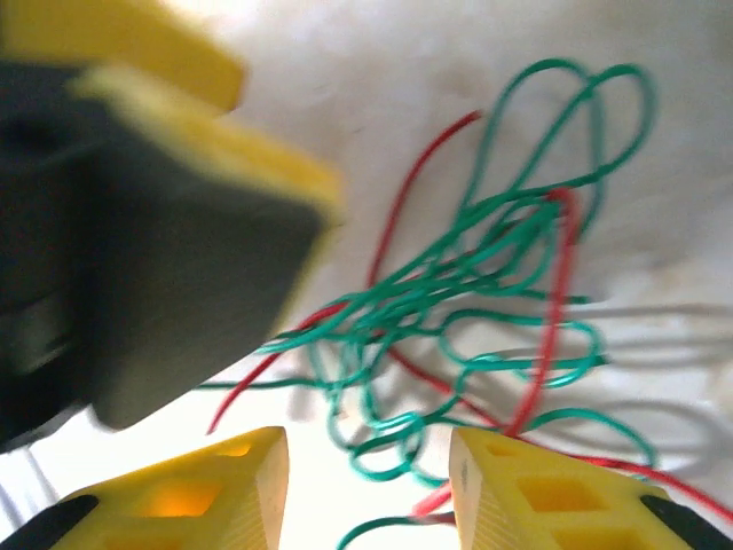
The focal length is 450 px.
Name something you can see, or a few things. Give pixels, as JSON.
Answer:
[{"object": "cables", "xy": [458, 298]}]

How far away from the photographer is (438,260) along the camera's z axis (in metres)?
0.166

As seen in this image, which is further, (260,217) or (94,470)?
(94,470)

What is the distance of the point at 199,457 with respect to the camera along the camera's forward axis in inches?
2.98

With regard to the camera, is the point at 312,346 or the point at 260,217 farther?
the point at 312,346

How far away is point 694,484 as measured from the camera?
14.6cm

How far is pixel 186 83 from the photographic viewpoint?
0.384 feet

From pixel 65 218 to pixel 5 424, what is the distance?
46mm

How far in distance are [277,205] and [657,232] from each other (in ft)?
0.443

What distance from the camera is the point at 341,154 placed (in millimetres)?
175

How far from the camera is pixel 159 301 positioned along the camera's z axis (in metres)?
0.062

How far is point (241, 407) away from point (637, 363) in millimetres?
152

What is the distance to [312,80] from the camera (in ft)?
0.583

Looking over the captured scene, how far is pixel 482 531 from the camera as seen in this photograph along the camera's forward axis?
0.238 feet

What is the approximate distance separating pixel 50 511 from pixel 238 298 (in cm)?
3.9

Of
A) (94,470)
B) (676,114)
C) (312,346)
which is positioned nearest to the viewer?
(676,114)

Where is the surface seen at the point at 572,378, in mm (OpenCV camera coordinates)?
(71, 34, 155)

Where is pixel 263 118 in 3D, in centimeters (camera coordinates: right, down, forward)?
(-4.2, -6.6, 18.4)
